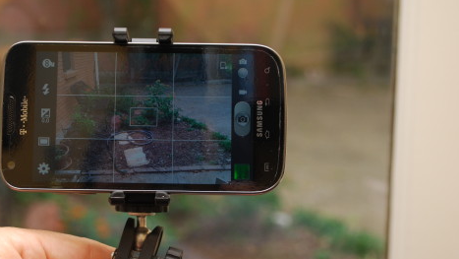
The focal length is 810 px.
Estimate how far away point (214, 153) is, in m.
0.372
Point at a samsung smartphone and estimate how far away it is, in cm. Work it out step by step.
Location: (142, 117)
Endpoints: (2, 117), (283, 119)
Size in pixels = √((283 - 2)² + (119 - 117)²) = 281 px
True size ≈ 12.9 cm
Depth = focal length × true size / size in pixels = 810 × 12.9 / 281 = 37.2 cm
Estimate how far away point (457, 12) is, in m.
0.433
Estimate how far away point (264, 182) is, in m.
0.373
